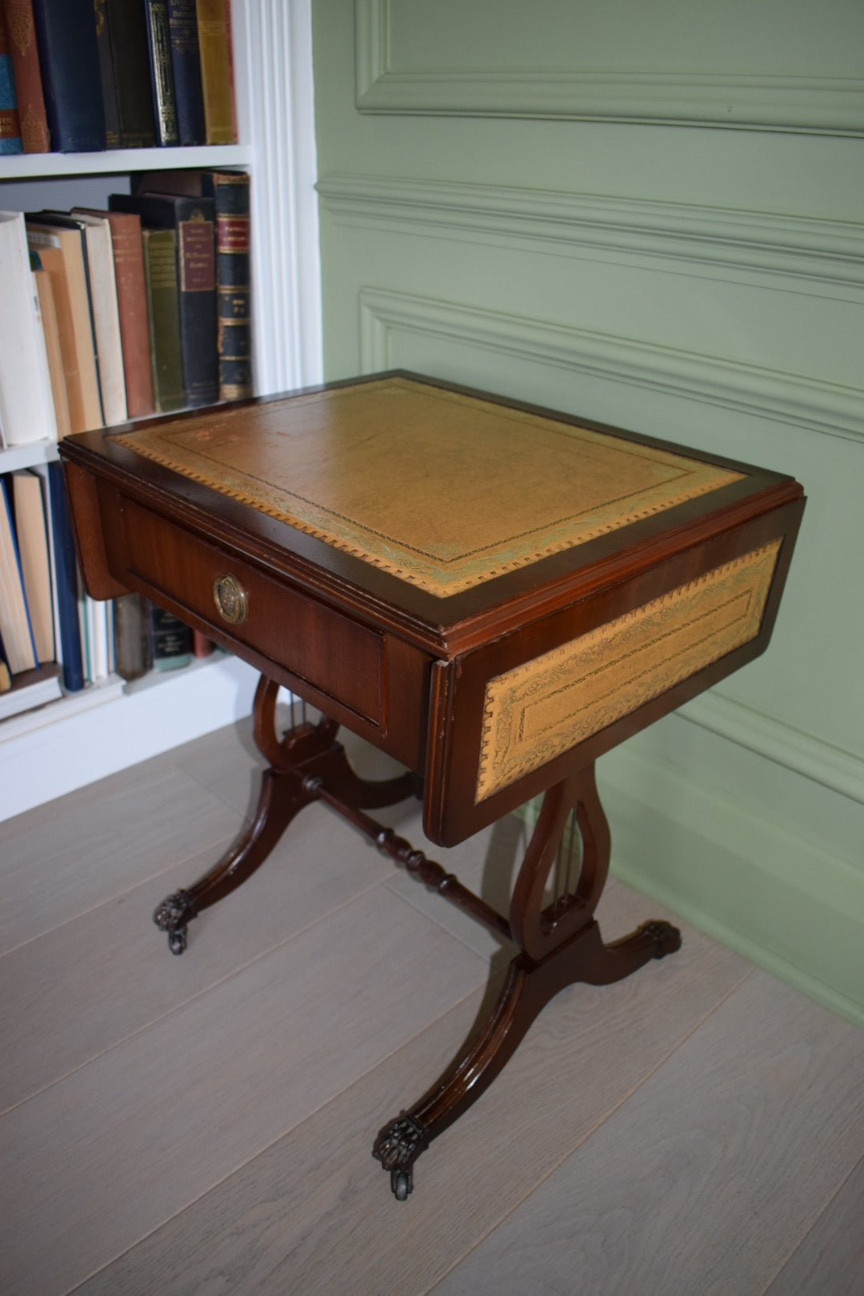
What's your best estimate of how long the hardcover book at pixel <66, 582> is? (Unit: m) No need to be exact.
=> 0.2m.
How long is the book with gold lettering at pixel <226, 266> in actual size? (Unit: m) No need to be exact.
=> 0.2m.
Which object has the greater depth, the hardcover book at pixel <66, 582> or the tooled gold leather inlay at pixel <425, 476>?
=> The hardcover book.
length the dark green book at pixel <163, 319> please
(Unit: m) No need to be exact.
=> 0.2m.
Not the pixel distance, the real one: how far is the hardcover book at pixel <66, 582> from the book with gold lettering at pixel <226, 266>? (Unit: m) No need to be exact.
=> 0.4m.
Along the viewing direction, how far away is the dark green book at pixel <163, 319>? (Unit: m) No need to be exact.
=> 1.4m.
